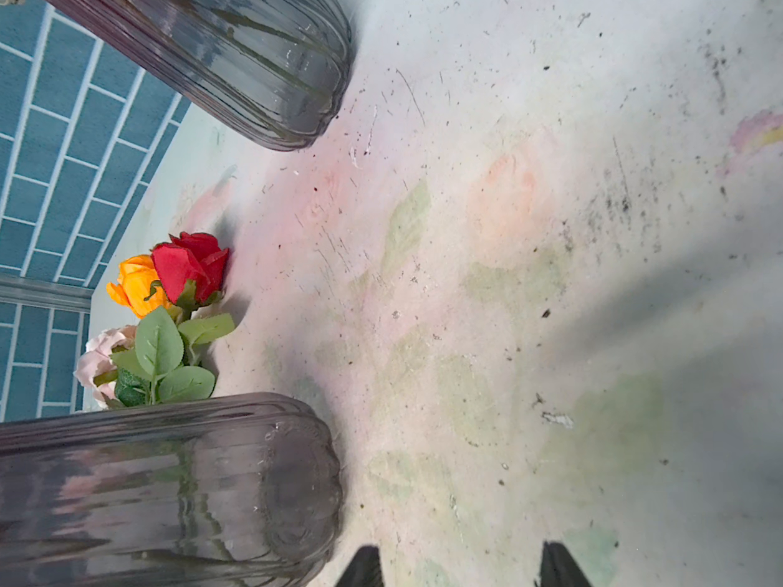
Input: Quick one: is the red rose farther from the lens than the vase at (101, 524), or closer?
Output: Farther.
Input: If the red rose is your reference, is the vase up or down in this image?
Output: Down.
Input: Which way — right or left — should the gripper move to back off from the red rose?
Output: Right.
Input: If we moved the vase instead of the camera, which way sideways would it need to go to be horizontally centred in the photo?
Output: Right.
